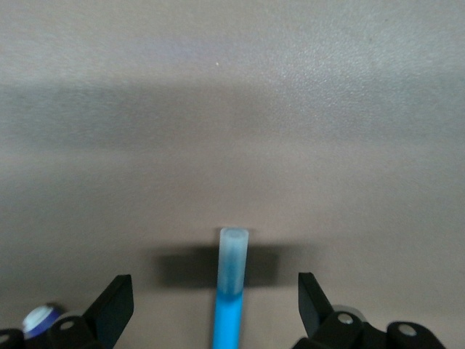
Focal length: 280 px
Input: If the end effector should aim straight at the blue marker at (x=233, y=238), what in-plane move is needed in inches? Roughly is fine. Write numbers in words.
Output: Right by zero inches / up by one inch
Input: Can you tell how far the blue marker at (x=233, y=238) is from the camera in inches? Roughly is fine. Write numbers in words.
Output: Six inches
